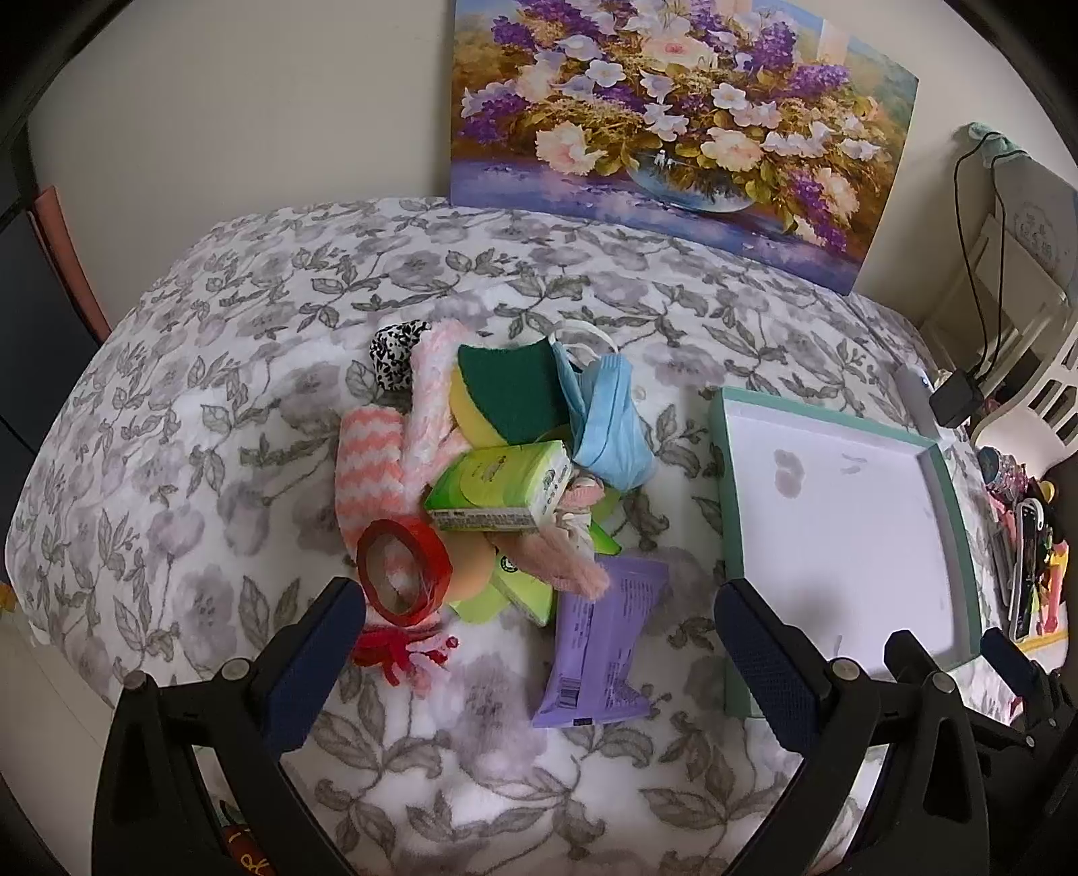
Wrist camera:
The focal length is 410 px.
The gripper is over the flower painting and must go to the red tape roll. Which way across the image should it move, right or left?
=> left
If a robot asked for the rightmost of the red tape roll and the flower painting picked the red tape roll, did it make a mistake?
=> yes
If the green tissue pack seen at (498, 485) and the flower painting swapped places, would the green tissue pack seen at (498, 485) end up closer to the camera than it is now?
=> no
